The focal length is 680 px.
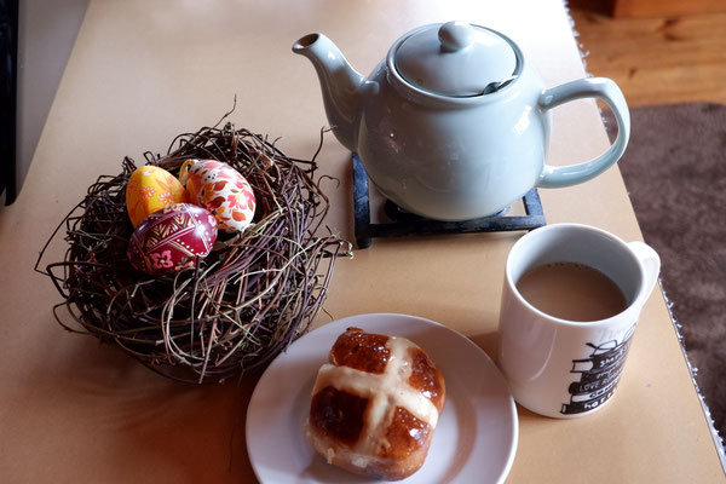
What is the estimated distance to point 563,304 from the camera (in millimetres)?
527

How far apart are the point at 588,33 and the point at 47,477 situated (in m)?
1.73

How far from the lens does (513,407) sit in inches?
20.4

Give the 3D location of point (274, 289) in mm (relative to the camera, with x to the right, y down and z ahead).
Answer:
(-69, 37, 531)

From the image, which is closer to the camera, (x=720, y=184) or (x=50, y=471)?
(x=50, y=471)

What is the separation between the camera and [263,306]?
0.52 metres

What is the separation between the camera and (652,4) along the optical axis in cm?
183

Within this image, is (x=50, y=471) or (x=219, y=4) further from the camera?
(x=219, y=4)

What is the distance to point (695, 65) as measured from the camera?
1.71 m

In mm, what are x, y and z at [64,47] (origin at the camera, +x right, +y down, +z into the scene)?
(-411, -268, 938)

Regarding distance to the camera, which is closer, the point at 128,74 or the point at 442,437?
the point at 442,437

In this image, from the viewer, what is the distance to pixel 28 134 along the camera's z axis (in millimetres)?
789

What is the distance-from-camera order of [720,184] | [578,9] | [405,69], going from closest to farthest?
1. [405,69]
2. [720,184]
3. [578,9]

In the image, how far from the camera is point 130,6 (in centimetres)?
105

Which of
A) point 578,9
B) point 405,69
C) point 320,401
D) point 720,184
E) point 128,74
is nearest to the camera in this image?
point 320,401

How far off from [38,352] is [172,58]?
0.49m

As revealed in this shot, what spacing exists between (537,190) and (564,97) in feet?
0.55

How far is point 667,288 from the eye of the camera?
1267mm

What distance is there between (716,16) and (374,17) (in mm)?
1308

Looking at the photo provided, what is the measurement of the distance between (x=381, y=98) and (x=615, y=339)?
27cm

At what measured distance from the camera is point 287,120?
0.84 metres

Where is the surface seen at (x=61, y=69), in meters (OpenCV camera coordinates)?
(-0.41, -0.23, 0.92)

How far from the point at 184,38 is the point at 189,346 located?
625 millimetres
